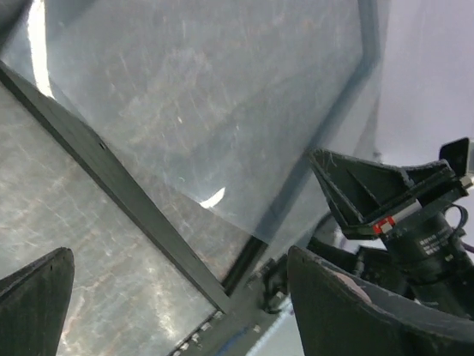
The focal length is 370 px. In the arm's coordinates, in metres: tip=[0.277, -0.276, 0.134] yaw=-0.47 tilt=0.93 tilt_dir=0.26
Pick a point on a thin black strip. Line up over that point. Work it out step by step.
Thin black strip: pixel (80, 141)
Going straight down, the gripper lands at: (41, 194)
Offset right in the picture ~ 0.030 m
Offset up in the picture ~ 0.030 m
Picture right, in the arm's axes = (cos(yaw), sin(yaw)) = (cos(-0.47), sin(-0.47)) = (0.892, -0.453)
Picture up, in the arm's axes = (-sin(yaw), cos(yaw)) = (0.453, 0.892)
Move = offset right * picture right + offset up * picture up = 0.030 * (0.892, -0.453) + 0.030 * (0.453, 0.892) = (0.040, 0.013) m
Target = tip + move = (0.277, -0.276) + (0.040, 0.013) = (0.317, -0.263) m
Length of the move = sqrt(0.040**2 + 0.013**2) = 0.042 m
Lined up before moving (within 0.02 m)? 0.042 >= 0.02, so no
